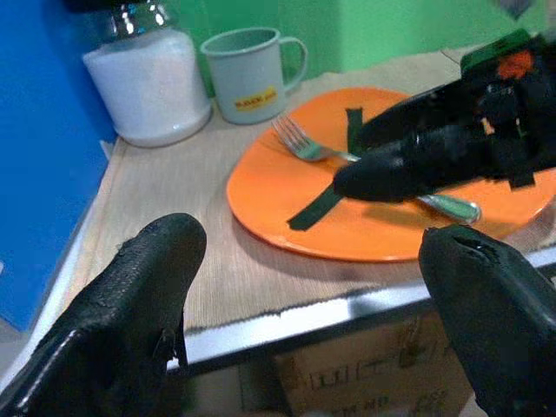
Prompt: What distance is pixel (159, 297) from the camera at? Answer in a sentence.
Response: Relative to the camera, pixel (159, 297) sits at a depth of 0.072 metres.

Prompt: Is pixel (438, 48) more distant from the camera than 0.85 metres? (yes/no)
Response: no

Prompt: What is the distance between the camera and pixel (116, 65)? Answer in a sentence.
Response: Looking through the camera, pixel (116, 65) is about 0.329 metres away.

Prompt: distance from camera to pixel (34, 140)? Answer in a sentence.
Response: The distance from the camera to pixel (34, 140) is 0.262 metres.

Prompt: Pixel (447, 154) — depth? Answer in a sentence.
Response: From the lens, pixel (447, 154) is about 0.150 metres away.

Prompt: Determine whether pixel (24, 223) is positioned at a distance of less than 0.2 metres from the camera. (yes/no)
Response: no

